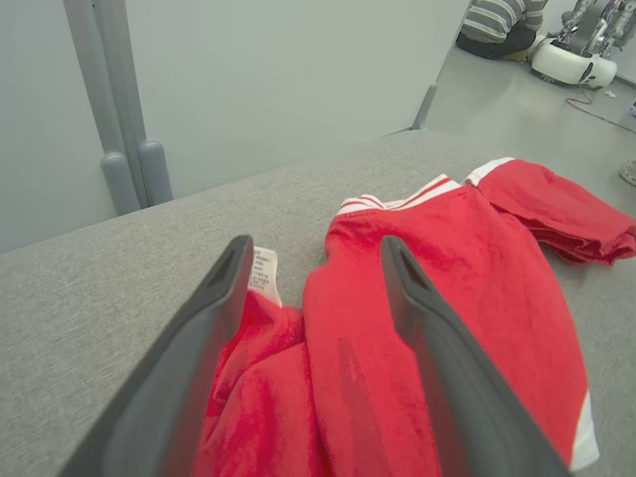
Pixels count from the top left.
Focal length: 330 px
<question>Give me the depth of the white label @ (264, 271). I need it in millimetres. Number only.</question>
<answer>221</answer>
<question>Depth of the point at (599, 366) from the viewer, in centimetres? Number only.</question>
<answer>23.2</answer>
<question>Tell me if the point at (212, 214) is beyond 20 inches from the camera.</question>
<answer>nope</answer>
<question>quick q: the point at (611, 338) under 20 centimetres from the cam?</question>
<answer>nope</answer>
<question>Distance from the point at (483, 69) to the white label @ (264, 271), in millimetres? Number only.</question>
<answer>2406</answer>
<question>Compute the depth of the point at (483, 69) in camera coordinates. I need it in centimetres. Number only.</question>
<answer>205.1</answer>
